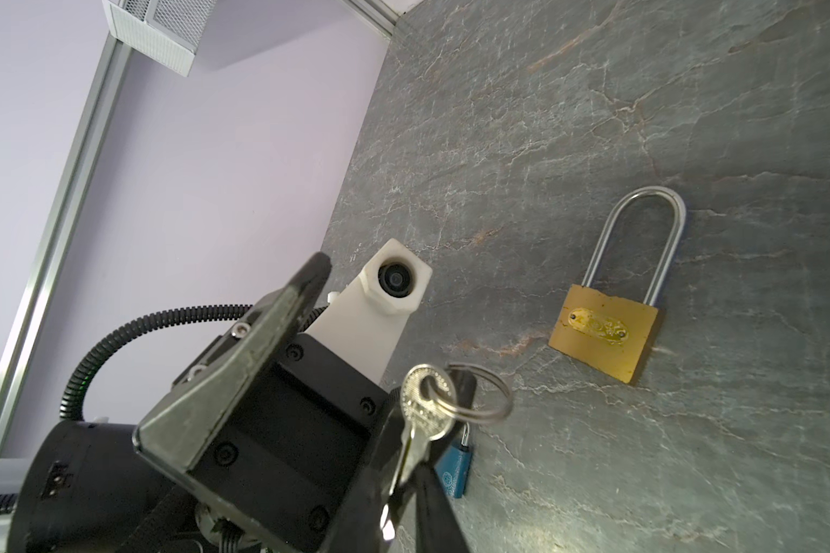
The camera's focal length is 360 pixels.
Sweeping the brass padlock seen at 604,334 away from the silver key seen at 425,411 means moving it which way in the image, left or right?
=> right
If the arm jogs its gripper a bit to the right in the camera image, does that move it away from or toward the brass padlock seen at 604,334?
=> toward
If the brass padlock seen at 604,334 were perfectly sharp in this shot, would any blur on the silver key seen at 425,411 come from it being in front of the focus or behind the focus?
=> in front of the focus
Coming at the small blue padlock seen at 455,469 from the side opposite the gripper: is that from the right or left in the image?
=> right
Answer true or false: in the wrist camera view, the gripper is to the left of the small blue padlock seen at 455,469.
=> true
